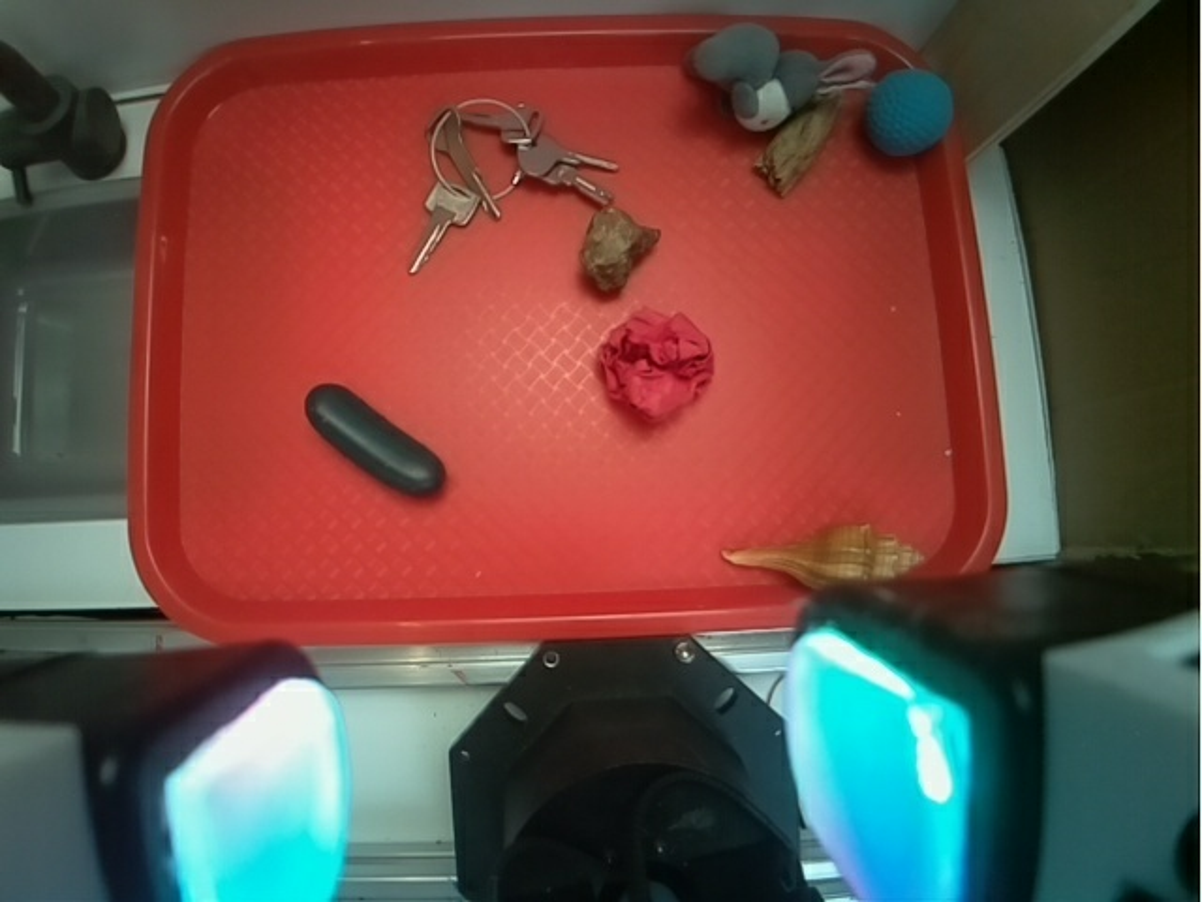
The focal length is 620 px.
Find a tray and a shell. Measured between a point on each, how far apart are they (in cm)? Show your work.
Tray: pixel (566, 609), depth ≈ 27.4 cm
Shell: pixel (836, 553), depth ≈ 26.2 cm
Gap in the image plane ≈ 11.9 cm
Depth gap = 27.4 - 26.2 = 1.2 cm
Total distance = √(gap in the image plane² + depth gap²) = √(11.9² + 1.2²) = 12.0 cm
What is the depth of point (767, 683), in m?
0.284
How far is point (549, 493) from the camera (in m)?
0.290
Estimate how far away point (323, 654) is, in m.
0.283
